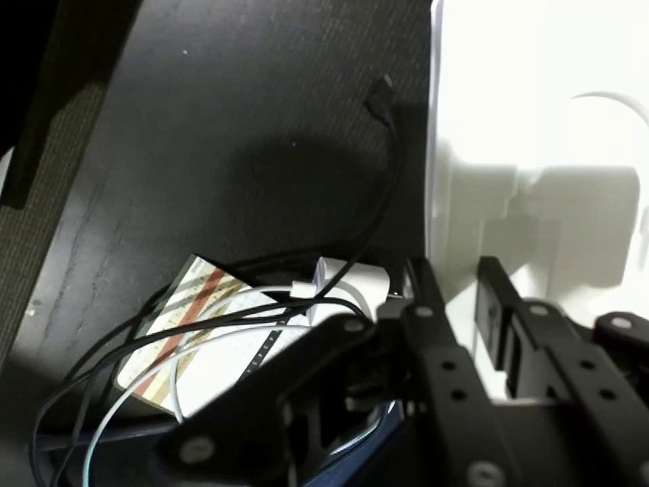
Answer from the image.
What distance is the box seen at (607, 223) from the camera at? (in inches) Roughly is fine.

7 in

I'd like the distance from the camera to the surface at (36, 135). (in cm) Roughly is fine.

97 cm

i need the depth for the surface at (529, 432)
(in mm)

86 mm

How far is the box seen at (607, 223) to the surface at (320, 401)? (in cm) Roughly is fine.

13 cm

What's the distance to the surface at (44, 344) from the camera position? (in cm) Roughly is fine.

31 cm

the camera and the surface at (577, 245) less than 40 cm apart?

yes

